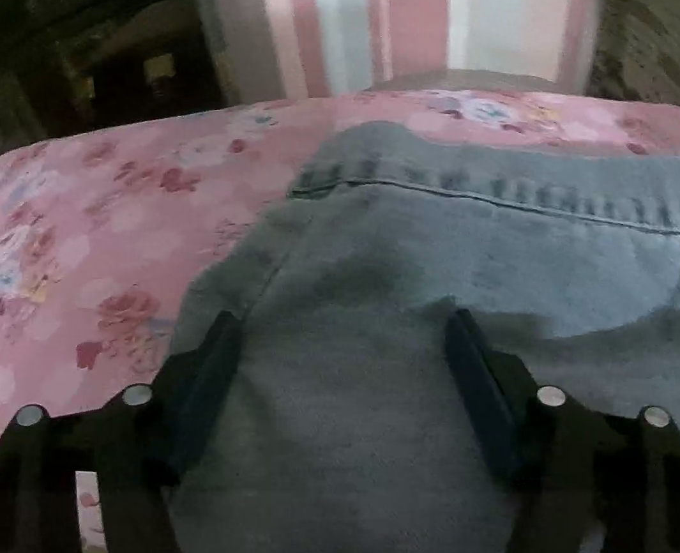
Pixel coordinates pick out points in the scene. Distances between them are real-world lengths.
How far from the spot at (x=537, y=429) is the spot at (x=36, y=305)?
24.3 cm
How far is the spot at (x=173, y=419) from the spot at (x=228, y=231)?
13.8 cm
How far from the camera would you say the spot at (x=48, y=82) is?
38.8 cm
